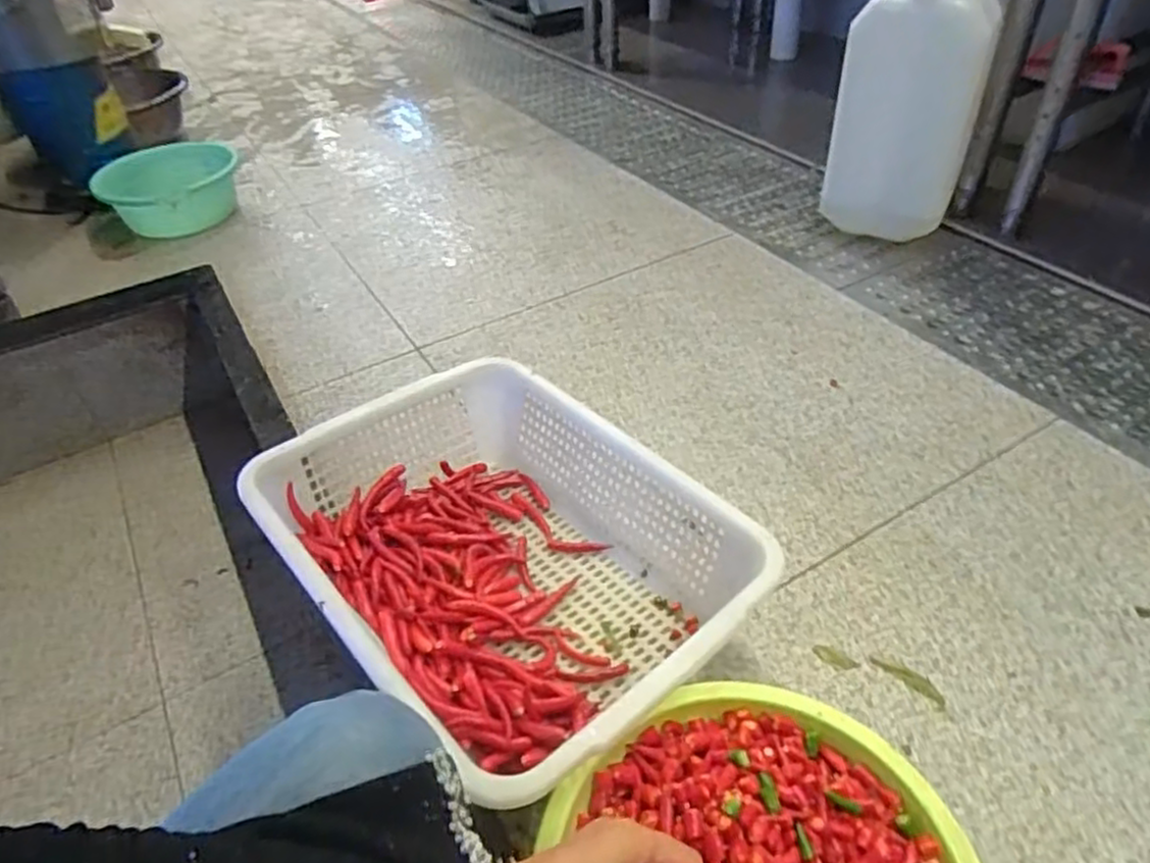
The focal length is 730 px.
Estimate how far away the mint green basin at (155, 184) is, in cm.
142.5
